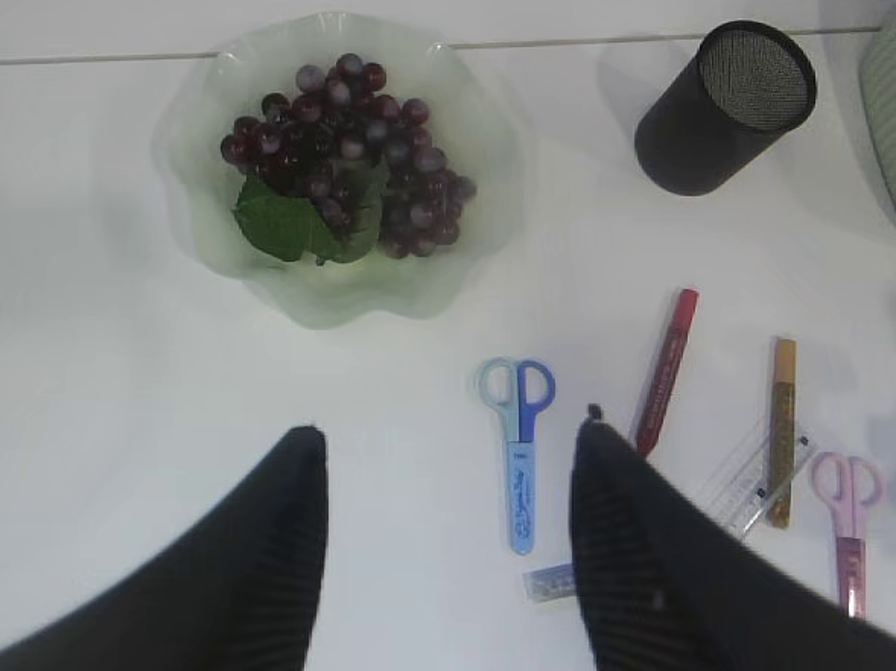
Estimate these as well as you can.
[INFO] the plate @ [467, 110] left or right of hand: right
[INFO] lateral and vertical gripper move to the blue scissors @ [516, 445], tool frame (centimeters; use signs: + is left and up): [-4.7, -20.3]
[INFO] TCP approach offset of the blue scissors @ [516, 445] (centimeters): 31.6
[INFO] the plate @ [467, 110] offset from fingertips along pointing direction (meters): 0.416
